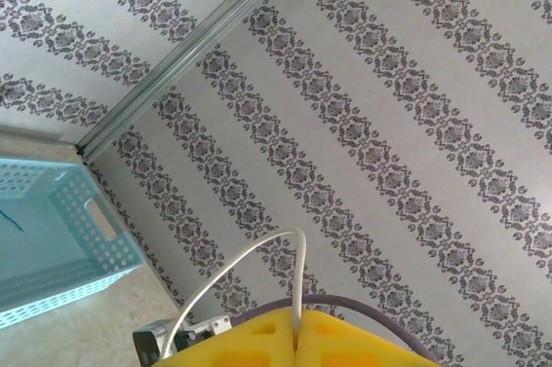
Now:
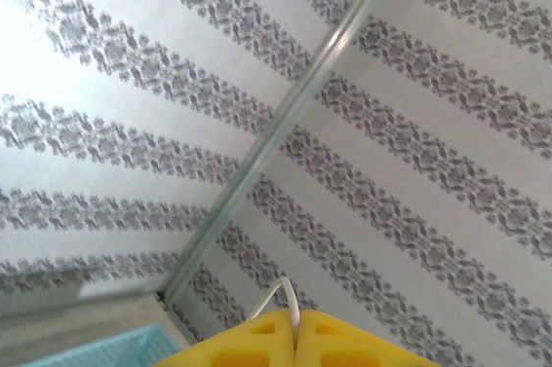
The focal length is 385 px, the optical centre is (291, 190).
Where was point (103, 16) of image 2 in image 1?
out of view
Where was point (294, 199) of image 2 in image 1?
[246, 76]
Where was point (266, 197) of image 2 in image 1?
[217, 68]
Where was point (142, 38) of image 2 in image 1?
out of view
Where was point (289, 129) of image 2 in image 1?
[257, 2]
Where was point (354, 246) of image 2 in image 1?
[297, 135]
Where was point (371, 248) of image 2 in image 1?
[313, 139]
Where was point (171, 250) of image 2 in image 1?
[100, 100]
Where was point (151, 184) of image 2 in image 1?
[97, 9]
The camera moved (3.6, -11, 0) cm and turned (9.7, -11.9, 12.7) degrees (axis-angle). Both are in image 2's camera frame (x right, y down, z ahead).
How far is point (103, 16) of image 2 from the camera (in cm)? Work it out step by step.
Same point in image 1: out of view, so can't triangulate
Depth by eye ~ 46.3 cm
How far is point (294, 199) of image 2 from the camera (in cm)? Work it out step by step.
Same point in image 1: (246, 76)
Lens distortion: small
Corrected for the turn = (246, 76) rotated by (-9.7, 11.9, -12.7) degrees = (310, 148)
Disparity in y = 148 - 199 = -51 px
Pixels from centre = 148 - 190 = -42 px
Depth = (focal length * move down - pixels from centre * move ahead) / disparity = (385 * (-11) - (-42) * 0) / (-51) = (-4235 - 0) / (-51) = -4235 / (-51) = 83.0 cm
